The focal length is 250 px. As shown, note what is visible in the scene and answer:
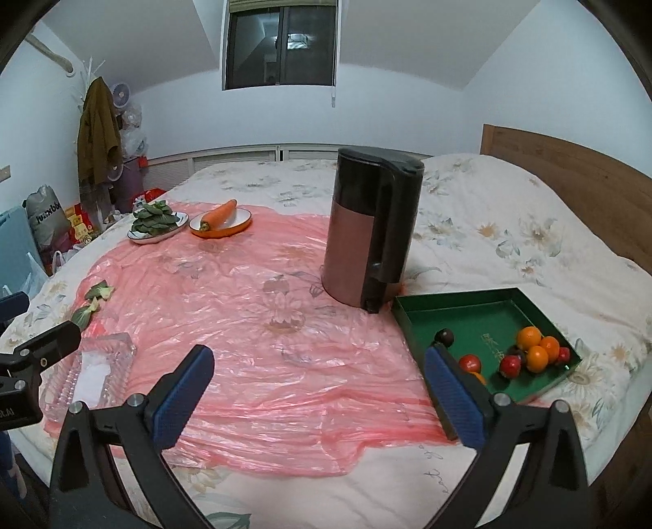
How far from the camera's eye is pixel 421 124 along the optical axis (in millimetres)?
1740

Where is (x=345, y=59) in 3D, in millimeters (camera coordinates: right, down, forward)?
(208, -1699, 1449)

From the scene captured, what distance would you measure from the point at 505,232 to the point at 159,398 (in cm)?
85.1

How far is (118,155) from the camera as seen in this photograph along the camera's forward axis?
4.130 ft

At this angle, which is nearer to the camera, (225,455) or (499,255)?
(225,455)

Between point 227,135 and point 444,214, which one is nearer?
point 444,214

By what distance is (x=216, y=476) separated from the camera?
0.150 metres

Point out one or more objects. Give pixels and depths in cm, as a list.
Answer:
- green tray (443,321): 35.4 cm
- pink plastic sheet (265,325): 33.0 cm
- carrot (220,222): 59.3 cm

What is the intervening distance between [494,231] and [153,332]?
2.867ft

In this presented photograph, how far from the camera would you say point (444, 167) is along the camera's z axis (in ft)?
3.319

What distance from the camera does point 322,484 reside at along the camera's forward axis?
156 millimetres

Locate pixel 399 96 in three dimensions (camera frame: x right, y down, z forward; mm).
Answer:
(658, -1456, 1612)

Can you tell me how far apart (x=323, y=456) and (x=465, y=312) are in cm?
32.7

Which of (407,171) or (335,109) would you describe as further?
(335,109)

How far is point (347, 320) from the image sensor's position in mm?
358

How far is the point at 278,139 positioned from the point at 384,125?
885 mm

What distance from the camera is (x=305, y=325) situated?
0.338 meters

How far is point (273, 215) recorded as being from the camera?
66.1 centimetres
